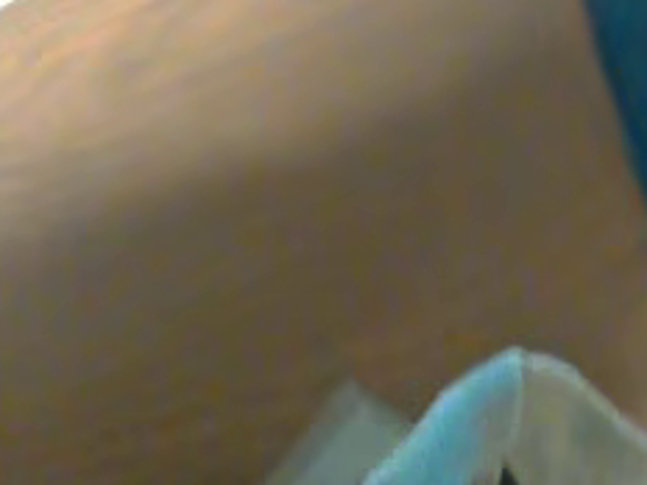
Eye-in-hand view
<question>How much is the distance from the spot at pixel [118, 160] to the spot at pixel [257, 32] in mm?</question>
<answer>118 millimetres</answer>
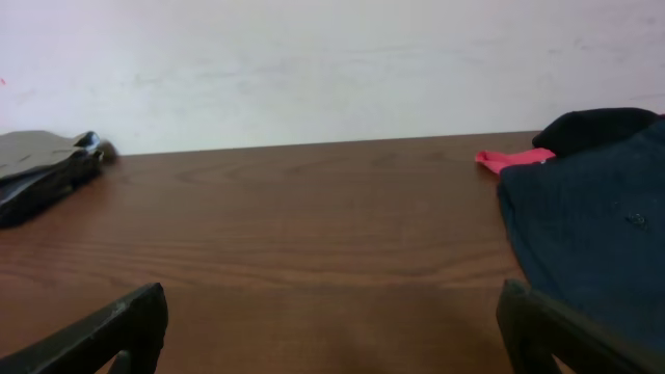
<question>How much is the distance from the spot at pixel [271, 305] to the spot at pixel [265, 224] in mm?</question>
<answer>131 millimetres</answer>
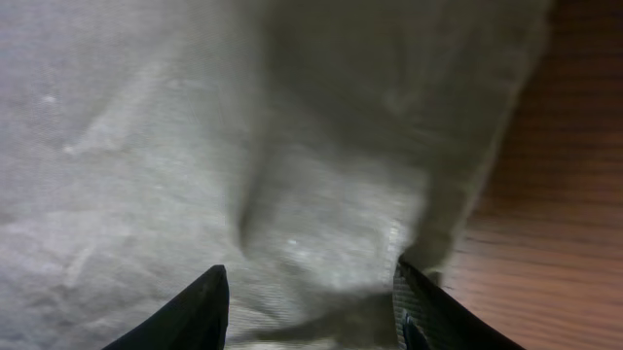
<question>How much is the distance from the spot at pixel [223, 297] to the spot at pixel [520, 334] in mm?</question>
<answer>97 millimetres</answer>
